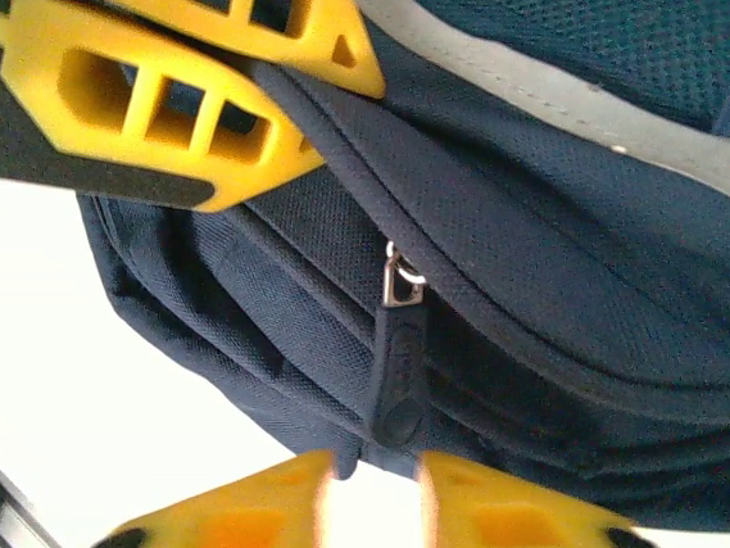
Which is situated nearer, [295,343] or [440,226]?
[440,226]

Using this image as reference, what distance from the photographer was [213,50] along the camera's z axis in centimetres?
8.5

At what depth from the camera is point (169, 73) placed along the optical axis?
0.079 m

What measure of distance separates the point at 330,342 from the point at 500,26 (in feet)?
0.262

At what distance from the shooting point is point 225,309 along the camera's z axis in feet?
0.479

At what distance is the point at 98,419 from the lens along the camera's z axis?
26.2cm

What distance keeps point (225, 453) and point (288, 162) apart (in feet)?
0.557

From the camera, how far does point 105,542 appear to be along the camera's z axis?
61 mm

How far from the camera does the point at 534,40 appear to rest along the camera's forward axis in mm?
105

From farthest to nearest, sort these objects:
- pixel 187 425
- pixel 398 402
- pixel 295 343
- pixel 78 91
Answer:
1. pixel 187 425
2. pixel 295 343
3. pixel 398 402
4. pixel 78 91

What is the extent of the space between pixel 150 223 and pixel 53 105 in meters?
0.076

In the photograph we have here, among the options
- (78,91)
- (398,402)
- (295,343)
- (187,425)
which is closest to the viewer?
(78,91)

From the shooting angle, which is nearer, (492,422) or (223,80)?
(223,80)

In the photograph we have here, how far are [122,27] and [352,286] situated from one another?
6.0 centimetres

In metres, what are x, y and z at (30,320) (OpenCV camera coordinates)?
(-0.189, 0.026, 0.285)

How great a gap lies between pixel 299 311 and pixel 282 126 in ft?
0.166

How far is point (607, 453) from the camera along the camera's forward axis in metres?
0.103

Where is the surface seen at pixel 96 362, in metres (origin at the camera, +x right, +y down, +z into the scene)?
(-0.139, 0.046, 0.261)

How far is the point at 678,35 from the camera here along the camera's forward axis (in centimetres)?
9.5

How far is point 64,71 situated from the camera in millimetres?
71

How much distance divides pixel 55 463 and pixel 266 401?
0.641ft

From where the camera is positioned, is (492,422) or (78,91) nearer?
(78,91)

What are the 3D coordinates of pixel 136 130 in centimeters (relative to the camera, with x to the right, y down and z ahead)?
(-3.6, -2.2, 8.0)
